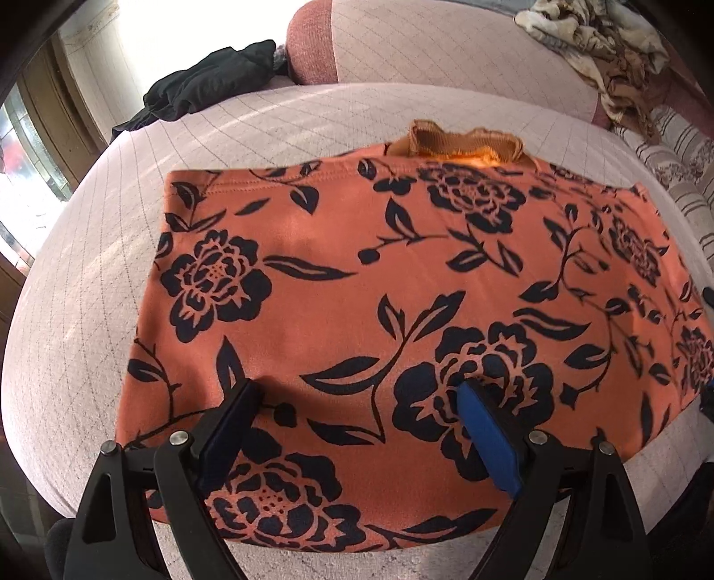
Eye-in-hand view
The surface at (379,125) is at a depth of 0.254 m.
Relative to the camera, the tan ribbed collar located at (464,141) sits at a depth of 0.205 m.
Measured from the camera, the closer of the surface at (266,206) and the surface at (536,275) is the surface at (536,275).
